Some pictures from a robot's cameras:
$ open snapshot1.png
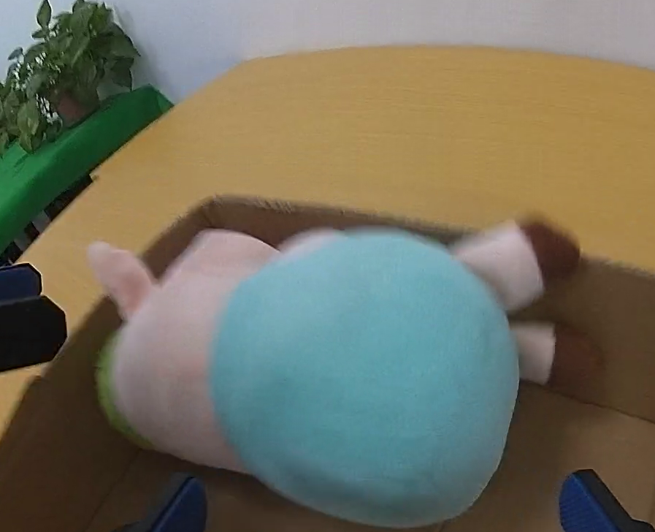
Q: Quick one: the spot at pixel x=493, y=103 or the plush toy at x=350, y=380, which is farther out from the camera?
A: spot at pixel x=493, y=103
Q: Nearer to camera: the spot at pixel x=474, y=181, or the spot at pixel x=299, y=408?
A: spot at pixel x=299, y=408
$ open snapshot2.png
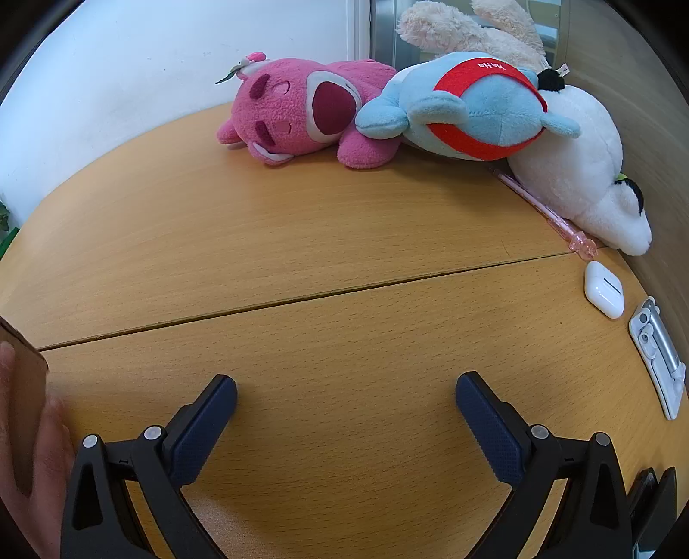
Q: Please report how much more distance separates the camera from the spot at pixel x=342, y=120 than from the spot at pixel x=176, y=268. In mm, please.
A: 47
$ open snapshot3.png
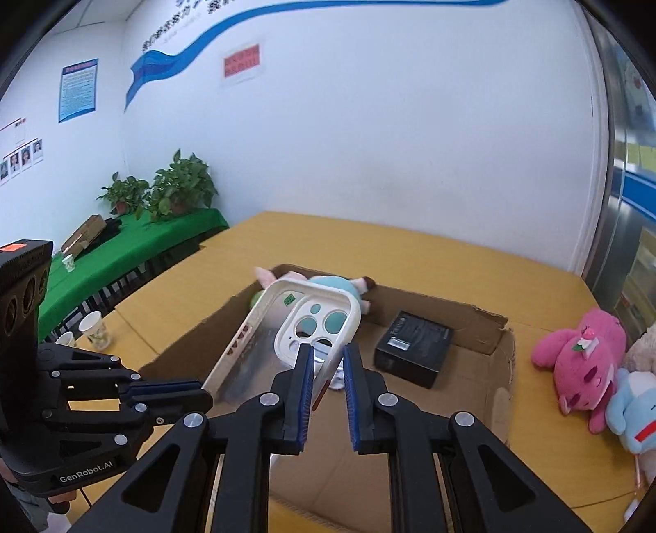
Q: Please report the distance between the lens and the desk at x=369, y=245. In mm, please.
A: 725
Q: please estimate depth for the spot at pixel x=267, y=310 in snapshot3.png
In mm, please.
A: 164
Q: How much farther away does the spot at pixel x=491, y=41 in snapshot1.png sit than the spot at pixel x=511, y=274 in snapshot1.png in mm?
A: 425
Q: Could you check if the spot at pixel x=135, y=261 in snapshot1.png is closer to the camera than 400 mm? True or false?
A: true
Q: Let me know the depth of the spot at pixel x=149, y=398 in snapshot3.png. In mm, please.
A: 102
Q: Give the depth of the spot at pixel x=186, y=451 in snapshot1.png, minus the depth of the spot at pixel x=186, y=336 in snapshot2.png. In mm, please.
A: 25
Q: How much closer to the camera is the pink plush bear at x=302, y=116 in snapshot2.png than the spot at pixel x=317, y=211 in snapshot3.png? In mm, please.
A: 774
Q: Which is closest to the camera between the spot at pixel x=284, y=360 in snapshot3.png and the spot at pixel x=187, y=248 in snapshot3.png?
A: spot at pixel x=284, y=360 in snapshot3.png
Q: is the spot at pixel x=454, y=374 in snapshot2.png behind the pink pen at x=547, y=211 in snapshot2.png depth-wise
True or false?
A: false
